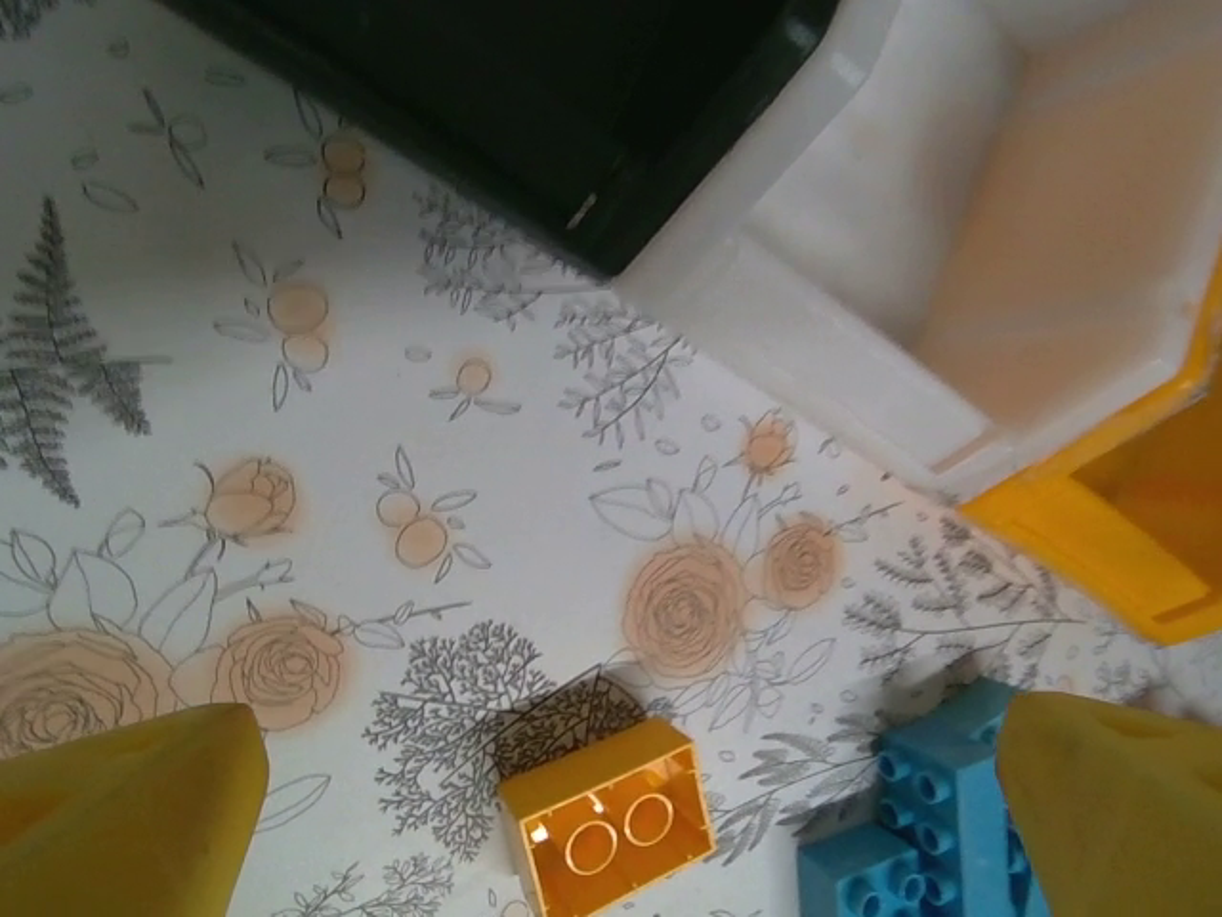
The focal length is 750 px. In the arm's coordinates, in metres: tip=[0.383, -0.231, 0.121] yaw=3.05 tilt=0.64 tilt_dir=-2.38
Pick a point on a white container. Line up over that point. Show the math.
White container: at (951, 249)
Spot straight below the gripper: (450, 604)
Offset right in the image ≈ 0.167 m
Offset up in the image ≈ 0.105 m
Image right, in the arm's axes = (cos(yaw), sin(yaw)) = (cos(3.05), sin(3.05)) = (-0.996, 0.091)
Image up, in the arm's axes = (-sin(yaw), cos(yaw)) = (-0.091, -0.996)
Move = offset right × image right + offset up × image up = 0.167 × (-0.996, 0.091) + 0.105 × (-0.091, -0.996) = (-0.176, -0.089) m
Target = tip + move = (0.383, -0.231) + (-0.176, -0.089) = (0.207, -0.320) m
Distance to move = √((-0.176)² + (-0.089)²) = 0.197 m
Lined up to begin with (within 0.02 m)? 0.197 ≥ 0.02, so no
